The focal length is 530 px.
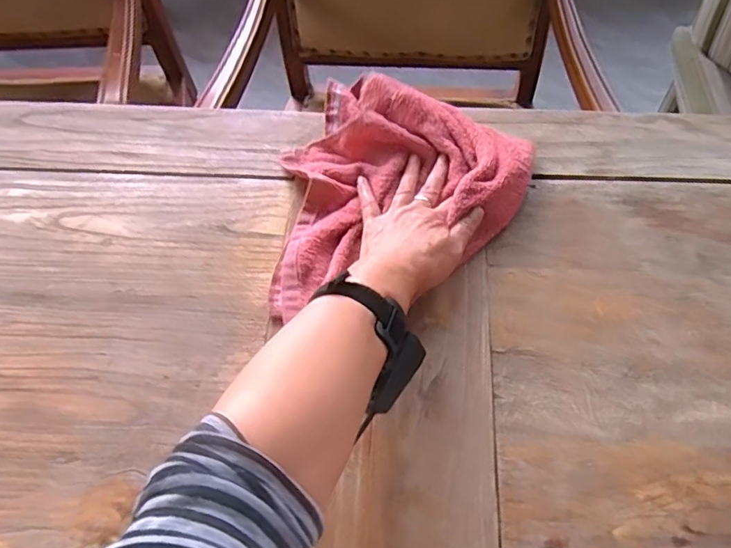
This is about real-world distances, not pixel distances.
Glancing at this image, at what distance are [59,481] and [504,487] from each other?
37.0 centimetres

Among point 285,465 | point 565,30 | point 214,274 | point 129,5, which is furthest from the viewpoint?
point 129,5

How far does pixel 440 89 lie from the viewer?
1284mm

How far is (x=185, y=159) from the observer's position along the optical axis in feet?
2.157

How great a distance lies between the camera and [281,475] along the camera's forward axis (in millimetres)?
291

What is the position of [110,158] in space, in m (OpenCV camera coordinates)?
(-0.301, -0.138, 0.668)

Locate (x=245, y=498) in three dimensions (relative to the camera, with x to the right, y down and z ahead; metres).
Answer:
(-0.058, 0.110, 0.267)

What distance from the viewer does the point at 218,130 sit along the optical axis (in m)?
0.677

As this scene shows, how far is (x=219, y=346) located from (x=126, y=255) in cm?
15.8

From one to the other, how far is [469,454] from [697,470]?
0.198 m

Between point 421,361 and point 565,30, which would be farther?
point 565,30

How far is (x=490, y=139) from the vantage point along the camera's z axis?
58.5cm

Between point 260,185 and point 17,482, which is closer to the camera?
point 17,482

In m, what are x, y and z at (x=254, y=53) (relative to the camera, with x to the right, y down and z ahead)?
(-0.197, -0.399, 0.988)

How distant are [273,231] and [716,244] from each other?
1.568 feet

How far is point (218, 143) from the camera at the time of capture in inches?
26.09

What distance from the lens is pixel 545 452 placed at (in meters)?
0.444

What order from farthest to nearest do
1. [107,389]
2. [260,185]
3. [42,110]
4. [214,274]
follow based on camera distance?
[42,110] > [260,185] > [214,274] > [107,389]

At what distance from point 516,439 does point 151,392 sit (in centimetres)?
33.0

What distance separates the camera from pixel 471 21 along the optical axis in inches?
43.44

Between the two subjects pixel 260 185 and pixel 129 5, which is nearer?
pixel 260 185

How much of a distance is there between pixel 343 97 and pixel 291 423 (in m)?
0.444

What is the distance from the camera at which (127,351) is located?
1.744ft
